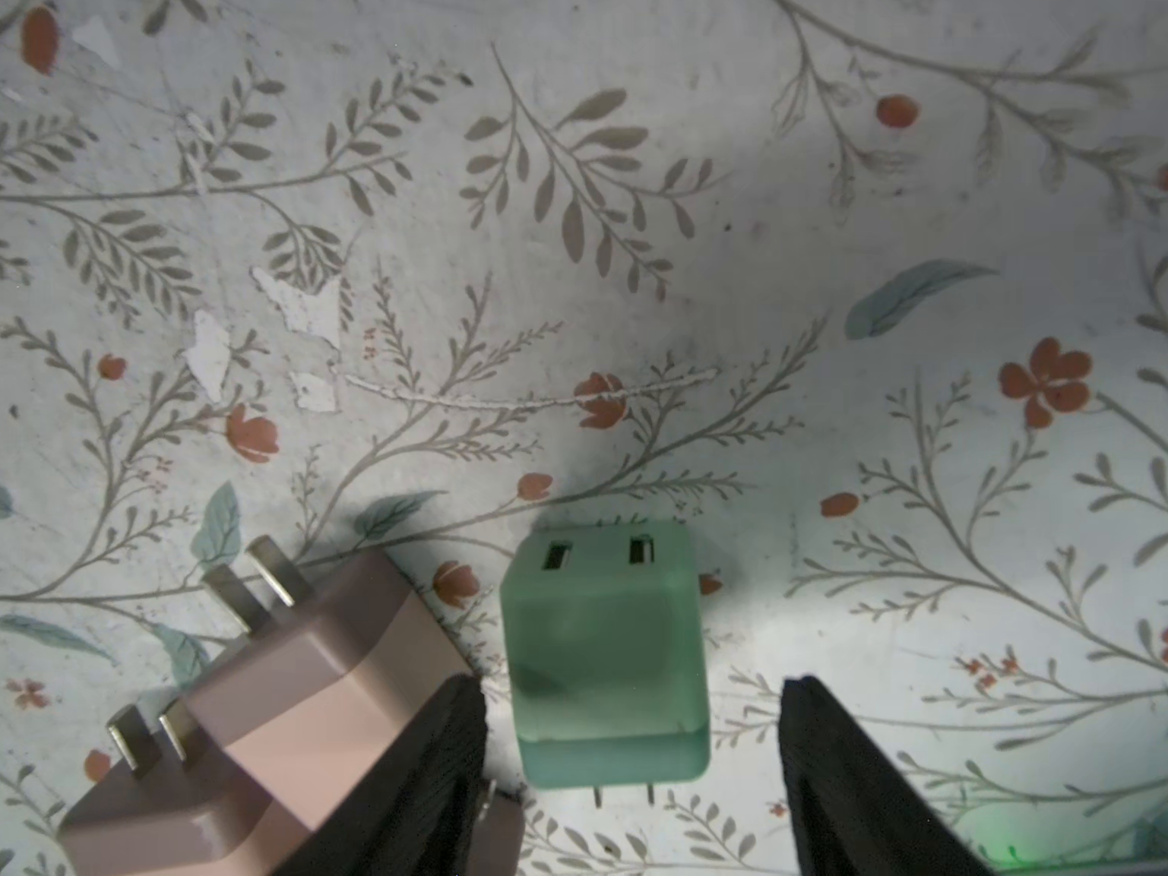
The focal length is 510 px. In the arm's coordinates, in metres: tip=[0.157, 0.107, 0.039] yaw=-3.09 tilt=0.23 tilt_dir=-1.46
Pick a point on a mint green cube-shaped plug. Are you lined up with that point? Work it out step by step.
Mint green cube-shaped plug: at (605, 649)
Going straight down, the gripper lands at: (645, 684)
Offset right in the image ~ -0.008 m
Offset up in the image ~ 0.006 m
Image right, in the arm's axes = (cos(yaw), sin(yaw)) = (cos(-3.09), sin(-3.09)) = (-0.999, -0.052)
Image up, in the arm's axes = (-sin(yaw), cos(yaw)) = (0.052, -0.999)
Move = offset right * image right + offset up * image up = -0.008 * (-0.999, -0.052) + 0.006 * (0.052, -0.999) = (0.008, -0.006) m
New position = tip + move = (0.157, 0.107) + (0.008, -0.006) = (0.165, 0.101) m
Distance to move = sqrt(0.008**2 + (-0.006)**2) = 0.010 m
Lined up (within 0.02 m)? 0.010 < 0.02, so yes
